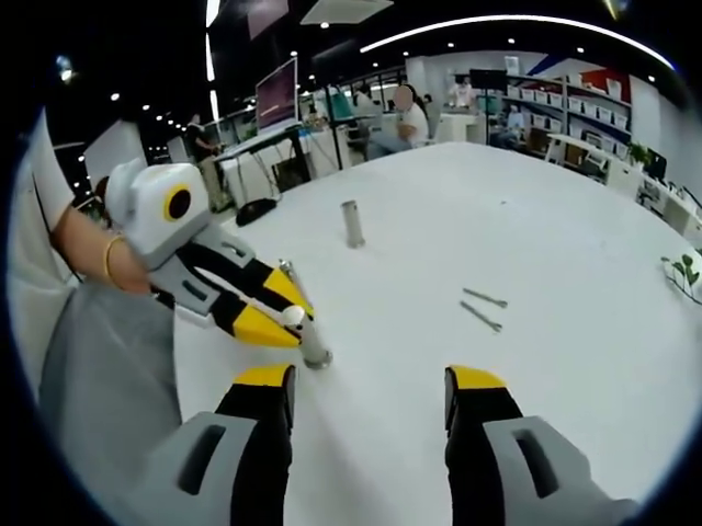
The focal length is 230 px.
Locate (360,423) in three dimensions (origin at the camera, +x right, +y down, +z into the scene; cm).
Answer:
(-0.2, 11.8, 14.6)

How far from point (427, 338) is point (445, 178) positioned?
44.7 cm

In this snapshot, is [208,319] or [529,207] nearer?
[208,319]

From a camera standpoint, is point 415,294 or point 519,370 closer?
point 519,370

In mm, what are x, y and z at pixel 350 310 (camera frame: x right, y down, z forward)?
(-13, 46, 239)

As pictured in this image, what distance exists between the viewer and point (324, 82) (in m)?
1.467

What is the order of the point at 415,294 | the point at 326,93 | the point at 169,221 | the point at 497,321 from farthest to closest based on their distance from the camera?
the point at 326,93, the point at 415,294, the point at 497,321, the point at 169,221

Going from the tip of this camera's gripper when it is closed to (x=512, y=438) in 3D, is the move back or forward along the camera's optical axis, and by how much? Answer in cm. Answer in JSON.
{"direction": "back", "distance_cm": 8.3}

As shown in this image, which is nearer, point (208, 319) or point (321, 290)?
point (208, 319)

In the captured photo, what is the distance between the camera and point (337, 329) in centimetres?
22.2

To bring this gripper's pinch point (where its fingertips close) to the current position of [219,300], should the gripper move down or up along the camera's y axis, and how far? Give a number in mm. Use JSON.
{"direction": "up", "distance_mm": 37}

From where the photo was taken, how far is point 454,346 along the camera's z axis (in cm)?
18.6

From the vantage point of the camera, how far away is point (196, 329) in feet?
0.794

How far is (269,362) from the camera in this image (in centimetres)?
19.9

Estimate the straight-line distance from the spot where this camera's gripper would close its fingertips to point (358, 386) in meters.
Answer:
0.060

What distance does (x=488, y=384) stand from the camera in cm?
7.5

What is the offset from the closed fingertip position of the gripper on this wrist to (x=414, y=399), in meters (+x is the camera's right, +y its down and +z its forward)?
(0.035, 0.041, 0.030)

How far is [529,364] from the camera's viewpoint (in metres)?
0.152

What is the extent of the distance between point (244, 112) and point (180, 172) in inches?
226.56

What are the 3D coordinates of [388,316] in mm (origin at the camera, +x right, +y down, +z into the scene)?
(25, 49, 226)

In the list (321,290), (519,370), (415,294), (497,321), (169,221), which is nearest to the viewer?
(169,221)

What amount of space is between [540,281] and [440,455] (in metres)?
0.223

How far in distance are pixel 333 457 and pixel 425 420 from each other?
2.87 inches

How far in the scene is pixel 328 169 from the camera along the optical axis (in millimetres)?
2052

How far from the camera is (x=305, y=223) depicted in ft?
1.384

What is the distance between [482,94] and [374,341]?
14.923 ft

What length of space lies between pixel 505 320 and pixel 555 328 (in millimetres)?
61
